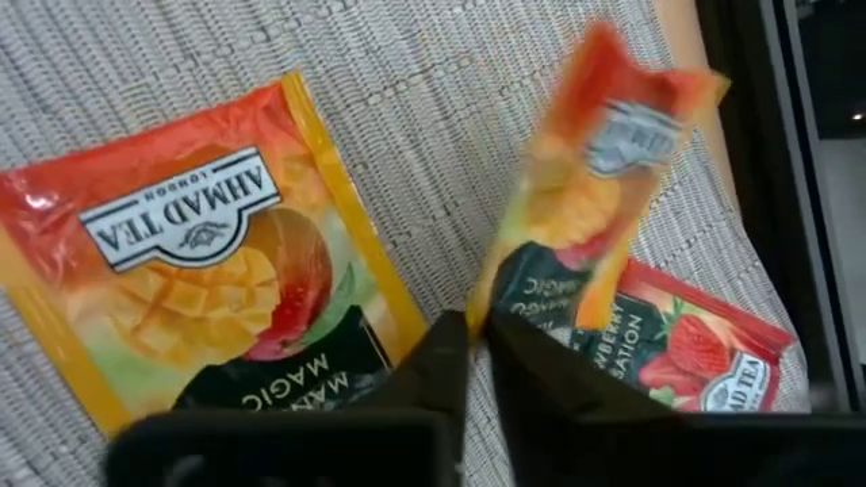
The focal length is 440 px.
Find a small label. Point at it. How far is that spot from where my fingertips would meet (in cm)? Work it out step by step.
Where the fingertips would meet: pixel (477, 321), depth ≈ 10.9 cm
Small label: pixel (179, 222), depth ≈ 8.7 cm
Forward = object depth - fingertip depth = 8.7 - 10.9 = -2.2 cm
Right of the fingertips ≈ -6.1 cm
Down from the fingertips ≈ -2.3 cm
Distance = √(forward² + right² + down²) = √((-2.2)² + (-6.1)² + (-2.3)²) = 6.9 cm
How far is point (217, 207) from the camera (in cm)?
8.9
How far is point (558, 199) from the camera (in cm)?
10.4
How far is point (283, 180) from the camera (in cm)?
9.4
